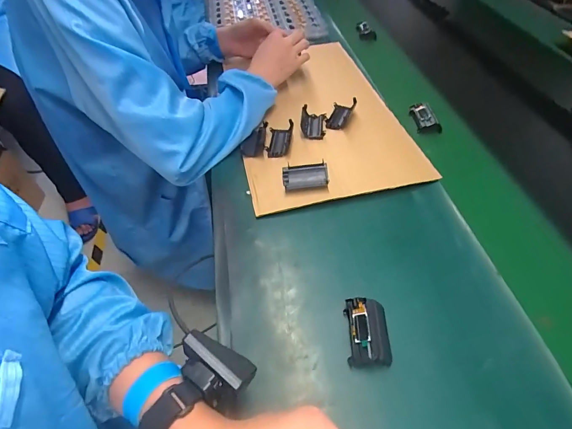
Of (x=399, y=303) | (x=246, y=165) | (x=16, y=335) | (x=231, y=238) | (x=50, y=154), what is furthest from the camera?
(x=50, y=154)

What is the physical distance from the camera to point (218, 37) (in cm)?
78.3

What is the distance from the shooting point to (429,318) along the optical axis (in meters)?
0.405

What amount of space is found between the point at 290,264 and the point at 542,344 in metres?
0.294

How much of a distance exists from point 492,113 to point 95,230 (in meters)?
1.412

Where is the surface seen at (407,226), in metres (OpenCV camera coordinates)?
(0.174, 0.017, 0.480)

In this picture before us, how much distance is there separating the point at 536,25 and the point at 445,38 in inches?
18.04

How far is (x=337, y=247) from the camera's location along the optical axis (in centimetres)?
46.6

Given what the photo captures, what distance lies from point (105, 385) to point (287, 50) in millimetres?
636

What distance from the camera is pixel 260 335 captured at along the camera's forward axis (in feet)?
1.282

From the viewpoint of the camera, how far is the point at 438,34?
43.28 inches

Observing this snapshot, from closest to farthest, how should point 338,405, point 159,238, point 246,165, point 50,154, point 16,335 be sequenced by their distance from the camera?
point 16,335 → point 338,405 → point 246,165 → point 159,238 → point 50,154

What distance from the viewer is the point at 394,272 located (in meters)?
0.444

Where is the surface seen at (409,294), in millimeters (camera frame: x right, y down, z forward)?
(156, 101, 425)

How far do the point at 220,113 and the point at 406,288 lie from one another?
411mm

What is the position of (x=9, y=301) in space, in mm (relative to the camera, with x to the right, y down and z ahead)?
(-178, 56, 216)

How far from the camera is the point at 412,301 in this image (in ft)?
1.375

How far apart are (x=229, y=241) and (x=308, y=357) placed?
19.2cm

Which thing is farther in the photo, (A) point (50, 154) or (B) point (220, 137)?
(A) point (50, 154)

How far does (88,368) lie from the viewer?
0.946ft

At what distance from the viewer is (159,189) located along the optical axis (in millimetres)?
732

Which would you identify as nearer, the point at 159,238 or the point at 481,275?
the point at 481,275

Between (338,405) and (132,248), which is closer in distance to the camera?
(338,405)
